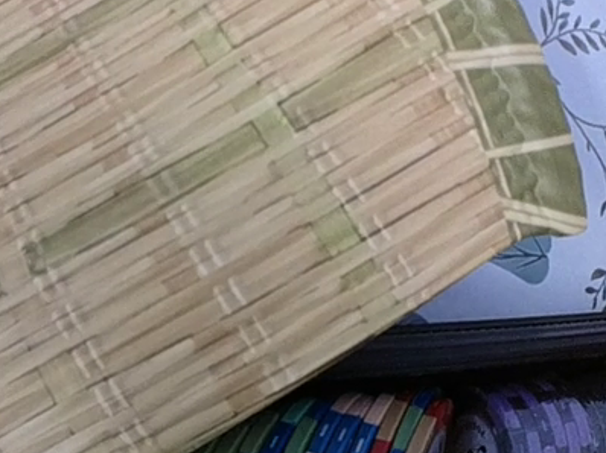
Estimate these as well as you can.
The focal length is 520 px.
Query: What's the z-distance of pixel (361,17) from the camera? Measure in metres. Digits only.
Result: 0.089
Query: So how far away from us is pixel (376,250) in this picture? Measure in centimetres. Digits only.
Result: 8.6
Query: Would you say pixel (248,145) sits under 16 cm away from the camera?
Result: Yes
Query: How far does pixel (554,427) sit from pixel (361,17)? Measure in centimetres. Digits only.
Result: 9.0
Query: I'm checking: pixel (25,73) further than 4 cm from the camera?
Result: Yes
